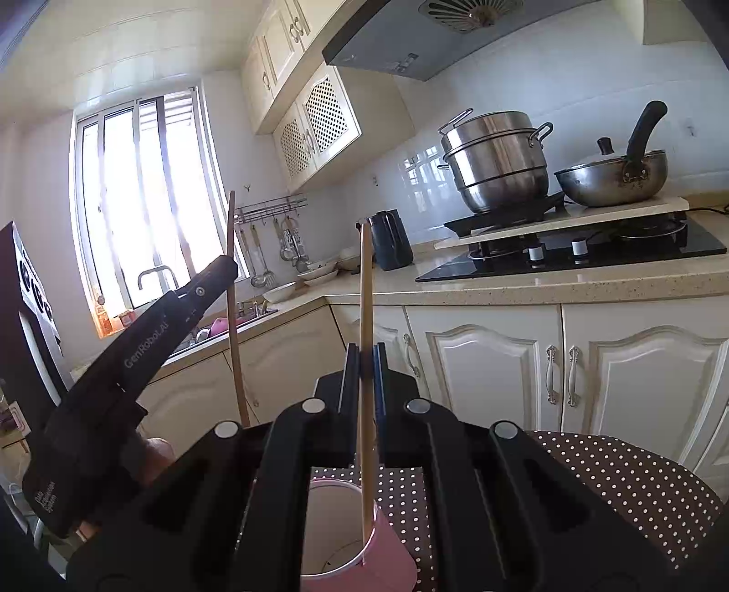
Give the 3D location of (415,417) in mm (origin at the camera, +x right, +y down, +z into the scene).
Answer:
(13, 38, 71)

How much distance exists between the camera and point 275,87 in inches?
43.96

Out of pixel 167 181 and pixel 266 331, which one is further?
pixel 167 181

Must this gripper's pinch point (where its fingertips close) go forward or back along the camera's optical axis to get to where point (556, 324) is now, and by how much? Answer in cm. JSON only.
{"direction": "forward", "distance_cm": 28.7}

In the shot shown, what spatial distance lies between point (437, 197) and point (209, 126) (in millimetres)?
1382

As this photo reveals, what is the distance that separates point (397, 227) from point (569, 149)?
73.3cm

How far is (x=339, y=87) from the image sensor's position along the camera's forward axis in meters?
0.96

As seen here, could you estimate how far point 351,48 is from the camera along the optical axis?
2.133ft

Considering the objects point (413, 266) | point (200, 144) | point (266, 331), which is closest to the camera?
point (266, 331)

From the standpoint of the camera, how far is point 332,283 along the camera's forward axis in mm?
1323

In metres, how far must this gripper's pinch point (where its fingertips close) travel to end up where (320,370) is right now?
0.96

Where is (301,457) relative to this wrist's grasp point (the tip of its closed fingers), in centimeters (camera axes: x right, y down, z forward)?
(-1.6, 0.5, -7.4)

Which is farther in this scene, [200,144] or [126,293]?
[200,144]

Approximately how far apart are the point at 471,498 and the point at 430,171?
131.4 cm

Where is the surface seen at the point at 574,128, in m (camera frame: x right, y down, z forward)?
(0.688, -0.505, 0.637)

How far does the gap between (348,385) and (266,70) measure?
1.64 metres

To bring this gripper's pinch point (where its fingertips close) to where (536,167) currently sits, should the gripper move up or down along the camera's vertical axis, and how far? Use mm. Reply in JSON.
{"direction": "up", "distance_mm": 319}

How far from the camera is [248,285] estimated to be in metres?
1.42

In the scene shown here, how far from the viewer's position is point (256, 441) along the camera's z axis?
0.07 m

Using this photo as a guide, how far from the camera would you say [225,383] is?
0.81 meters

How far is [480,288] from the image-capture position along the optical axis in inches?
20.65

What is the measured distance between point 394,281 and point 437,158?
0.65 meters

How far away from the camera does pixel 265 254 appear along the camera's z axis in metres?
1.50

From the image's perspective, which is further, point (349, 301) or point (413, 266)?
point (413, 266)

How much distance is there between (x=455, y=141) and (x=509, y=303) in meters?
0.45

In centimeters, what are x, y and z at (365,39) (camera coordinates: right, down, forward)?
(-0.4, -72.8, 61.7)

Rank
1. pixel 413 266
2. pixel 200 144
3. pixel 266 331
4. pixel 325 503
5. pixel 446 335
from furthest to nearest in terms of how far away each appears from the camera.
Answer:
pixel 200 144
pixel 413 266
pixel 266 331
pixel 446 335
pixel 325 503
